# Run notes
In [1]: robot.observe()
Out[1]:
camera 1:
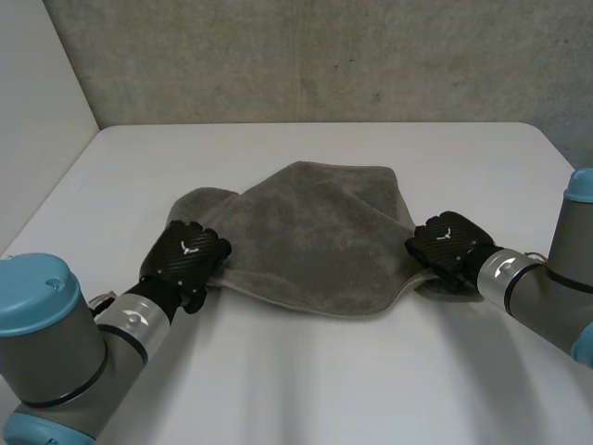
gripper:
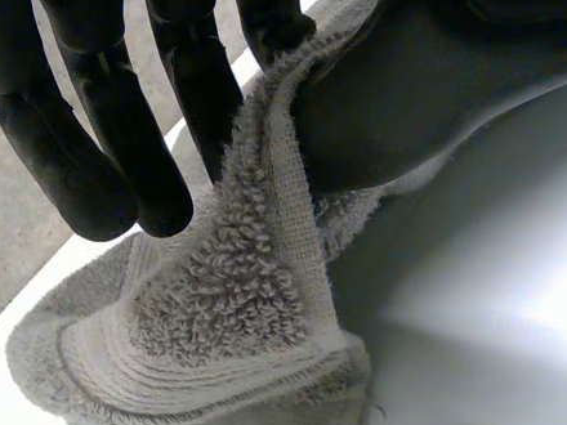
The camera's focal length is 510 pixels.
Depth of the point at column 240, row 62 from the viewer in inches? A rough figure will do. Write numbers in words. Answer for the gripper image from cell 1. thirty inches
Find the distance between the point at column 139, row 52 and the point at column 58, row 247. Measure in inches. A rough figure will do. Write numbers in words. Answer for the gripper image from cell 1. twelve inches
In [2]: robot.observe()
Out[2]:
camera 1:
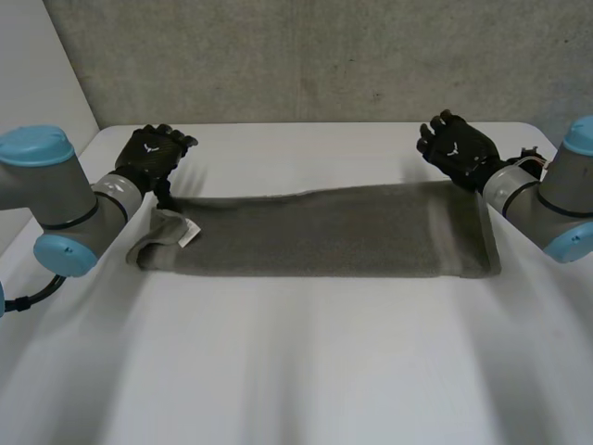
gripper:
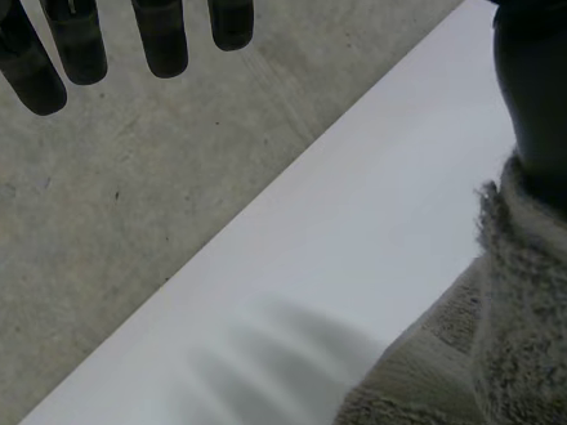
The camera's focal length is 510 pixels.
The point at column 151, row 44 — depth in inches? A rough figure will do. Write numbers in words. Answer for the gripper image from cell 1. twenty-eight inches
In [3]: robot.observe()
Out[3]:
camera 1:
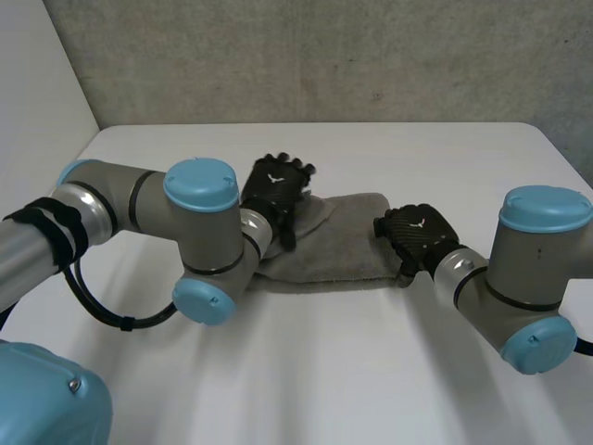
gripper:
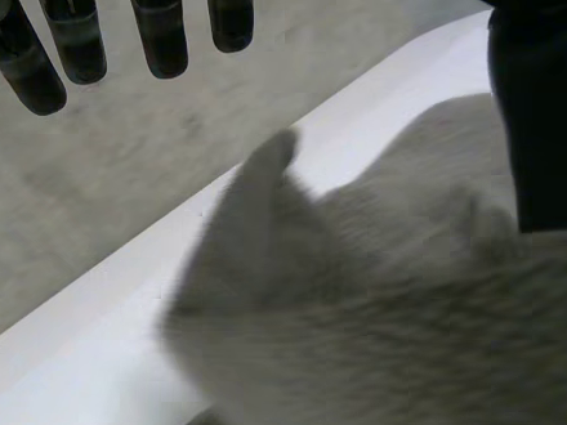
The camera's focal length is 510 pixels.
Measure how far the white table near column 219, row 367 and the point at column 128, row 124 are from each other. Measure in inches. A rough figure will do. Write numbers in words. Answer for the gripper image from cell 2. eleven inches
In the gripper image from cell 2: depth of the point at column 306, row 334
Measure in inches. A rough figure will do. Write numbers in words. twelve inches
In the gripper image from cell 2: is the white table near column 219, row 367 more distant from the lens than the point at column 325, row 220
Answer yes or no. no
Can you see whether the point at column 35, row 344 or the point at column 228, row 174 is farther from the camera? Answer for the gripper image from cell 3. the point at column 228, row 174
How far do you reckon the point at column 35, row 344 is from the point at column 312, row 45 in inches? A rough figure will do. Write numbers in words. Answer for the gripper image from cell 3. twenty-one inches
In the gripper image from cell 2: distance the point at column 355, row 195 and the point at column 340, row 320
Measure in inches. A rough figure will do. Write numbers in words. six inches
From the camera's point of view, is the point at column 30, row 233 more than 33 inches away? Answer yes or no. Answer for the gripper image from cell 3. no
